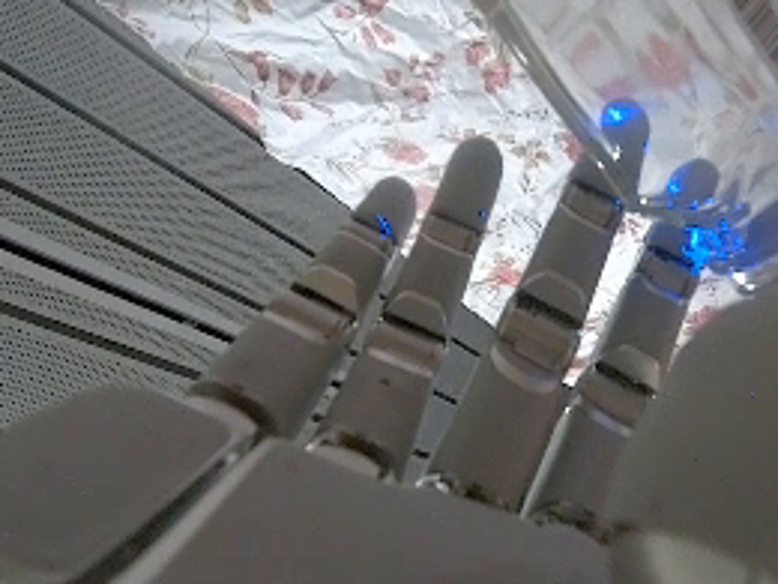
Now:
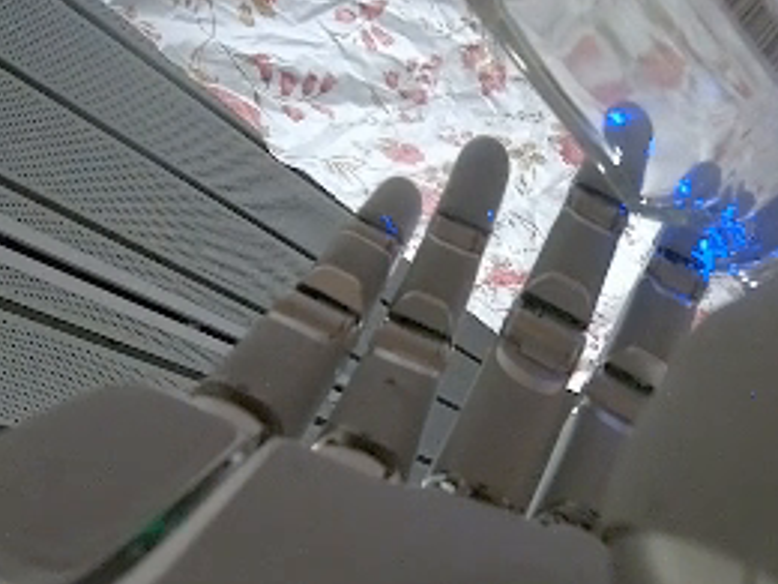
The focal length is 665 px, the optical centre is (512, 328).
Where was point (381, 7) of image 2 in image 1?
[382, 3]
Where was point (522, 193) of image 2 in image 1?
[526, 191]
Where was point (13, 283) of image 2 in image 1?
[9, 284]
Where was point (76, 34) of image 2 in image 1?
[71, 32]
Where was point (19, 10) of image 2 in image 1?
[9, 5]
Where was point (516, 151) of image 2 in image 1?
[520, 148]
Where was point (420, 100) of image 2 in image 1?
[422, 98]
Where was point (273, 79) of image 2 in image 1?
[271, 77]
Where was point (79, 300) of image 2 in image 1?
[74, 301]
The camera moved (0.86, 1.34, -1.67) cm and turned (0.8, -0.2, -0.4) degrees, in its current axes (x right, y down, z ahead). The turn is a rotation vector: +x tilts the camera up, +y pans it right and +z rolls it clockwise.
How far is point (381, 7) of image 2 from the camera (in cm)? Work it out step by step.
Same point in image 1: (382, 3)
Lens distortion: small, but non-square pixels can throw off triangulation
Estimated depth ≈ 63.9 cm
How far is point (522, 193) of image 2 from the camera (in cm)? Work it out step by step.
Same point in image 1: (526, 191)
Lens distortion: small, but non-square pixels can throw off triangulation
Estimated depth ≈ 85.0 cm
